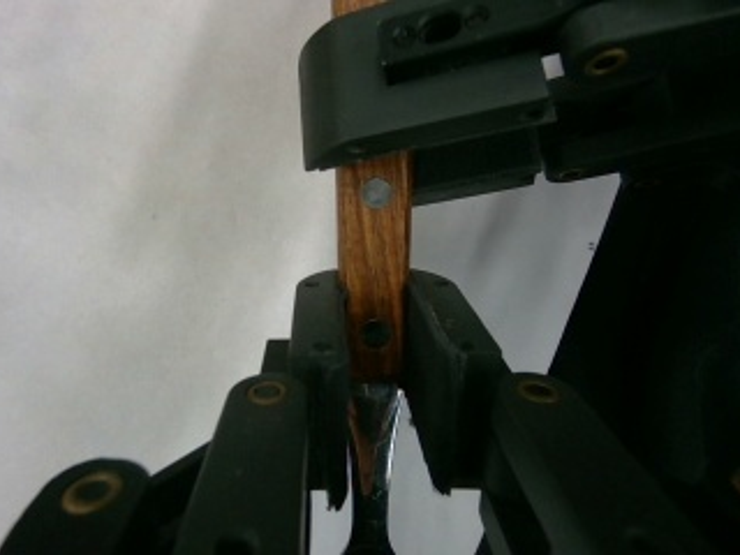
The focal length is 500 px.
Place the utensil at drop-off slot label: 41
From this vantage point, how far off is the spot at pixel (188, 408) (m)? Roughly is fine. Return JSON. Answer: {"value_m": 0.16}
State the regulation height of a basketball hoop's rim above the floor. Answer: A regulation basketball rim is 10 feet (about 3.05 metres) above the floor.
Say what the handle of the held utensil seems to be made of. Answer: It seems to be made of wood.
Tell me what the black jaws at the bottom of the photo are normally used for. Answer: gripping and holding objects
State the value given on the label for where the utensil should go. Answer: The label's value is 41.
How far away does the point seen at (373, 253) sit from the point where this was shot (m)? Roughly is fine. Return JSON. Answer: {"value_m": 0.08}
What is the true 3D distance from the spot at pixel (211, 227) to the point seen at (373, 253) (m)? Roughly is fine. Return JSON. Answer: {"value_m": 0.09}
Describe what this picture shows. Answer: Black robotic grippers hold a utensil with a brown wooden handle and a shiny metal neck, against a pale, whitish background.
